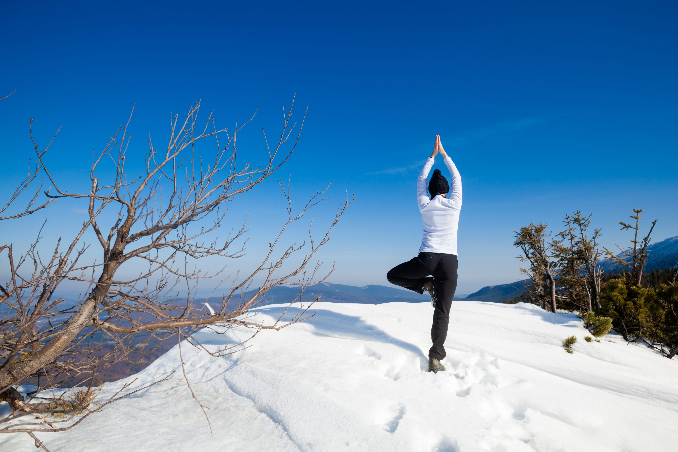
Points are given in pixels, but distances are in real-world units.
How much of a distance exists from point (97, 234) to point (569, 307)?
447 inches

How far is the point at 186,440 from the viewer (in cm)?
234

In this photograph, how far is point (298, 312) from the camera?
4.91m

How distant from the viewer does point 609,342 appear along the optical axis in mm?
4715

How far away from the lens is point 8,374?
2.49 m

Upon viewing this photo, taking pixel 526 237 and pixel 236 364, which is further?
pixel 526 237

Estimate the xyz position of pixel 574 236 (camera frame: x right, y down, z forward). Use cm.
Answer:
(666, 31, 877)

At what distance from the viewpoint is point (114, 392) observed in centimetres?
354

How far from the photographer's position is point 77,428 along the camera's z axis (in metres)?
2.67

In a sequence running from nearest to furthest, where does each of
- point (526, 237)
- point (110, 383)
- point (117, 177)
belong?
point (117, 177)
point (110, 383)
point (526, 237)

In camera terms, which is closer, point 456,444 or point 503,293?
point 456,444

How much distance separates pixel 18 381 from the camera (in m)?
2.44

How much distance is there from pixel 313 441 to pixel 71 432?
81.1 inches

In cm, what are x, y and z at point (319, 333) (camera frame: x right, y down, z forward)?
(-27, 149, 430)

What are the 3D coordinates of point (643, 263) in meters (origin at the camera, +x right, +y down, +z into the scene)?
(6.18, 0.76, 6.30)

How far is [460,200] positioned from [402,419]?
235cm

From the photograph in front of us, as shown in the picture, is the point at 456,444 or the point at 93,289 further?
the point at 93,289

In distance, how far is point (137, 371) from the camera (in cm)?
424

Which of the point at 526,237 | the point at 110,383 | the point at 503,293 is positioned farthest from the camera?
the point at 503,293

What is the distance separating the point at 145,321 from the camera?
9.49 ft

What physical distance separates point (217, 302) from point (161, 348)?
1.81 metres

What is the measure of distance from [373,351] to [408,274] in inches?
39.7

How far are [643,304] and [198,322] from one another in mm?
6868
